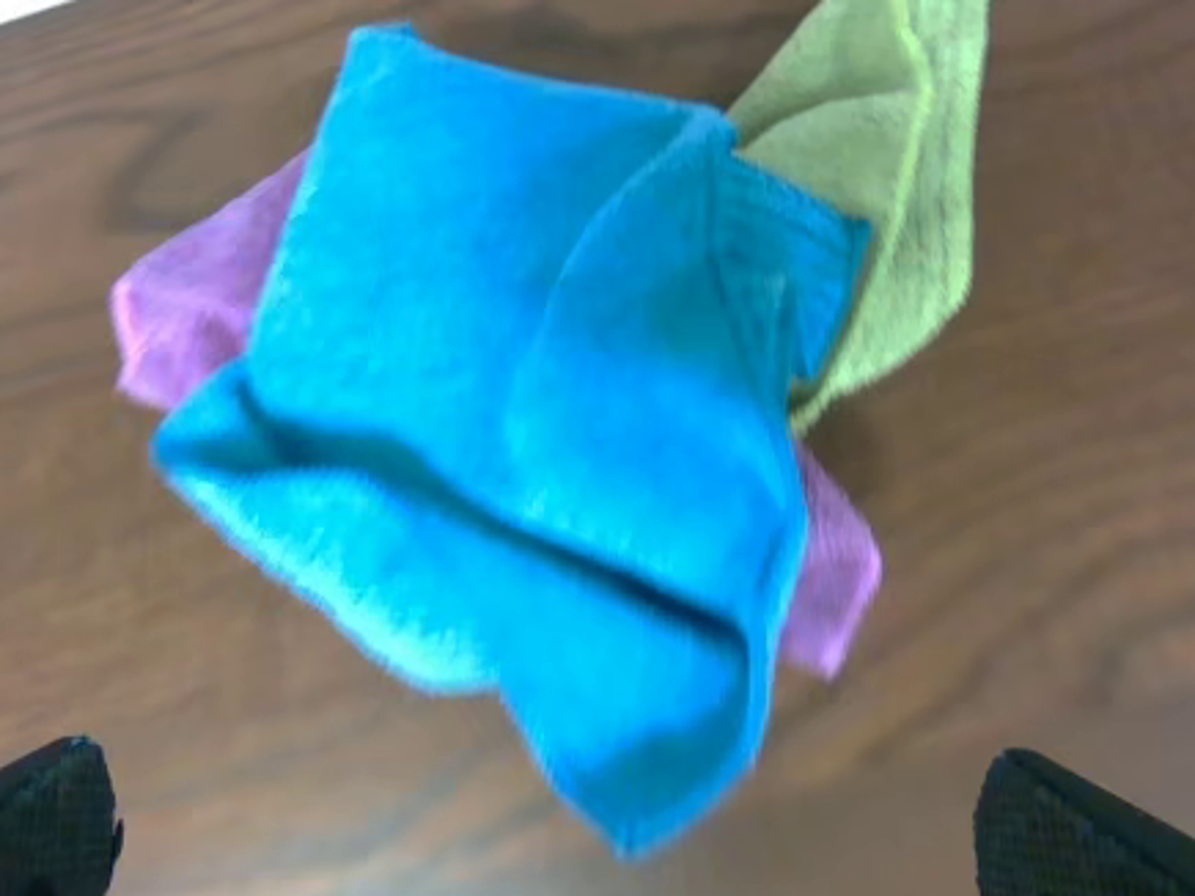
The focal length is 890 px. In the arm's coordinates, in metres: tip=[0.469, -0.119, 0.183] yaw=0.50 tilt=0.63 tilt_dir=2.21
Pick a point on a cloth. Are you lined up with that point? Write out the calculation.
Cloth: at (559, 278)
Where the gripper would land, going straight down: (587, 734)
Error right in the image ≈ -0.007 m
Error up in the image ≈ 0.111 m
Image right, in the arm's axes = (cos(yaw), sin(yaw)) = (cos(0.50), sin(0.50)) = (0.878, 0.479)
Image up, in the arm's axes = (-sin(yaw), cos(yaw)) = (-0.479, 0.878)
Move = error right × image right + error up × image up = -0.007 × (0.878, 0.479) + 0.111 × (-0.479, 0.878) = (-0.059, 0.094) m
Target = tip + move = (0.469, -0.119) + (-0.059, 0.094) = (0.410, -0.025) m
Length of the move = √((-0.059)² + 0.094²) = 0.111 m
Lined up (within 0.02 m)? 0.111 ≥ 0.02, so no
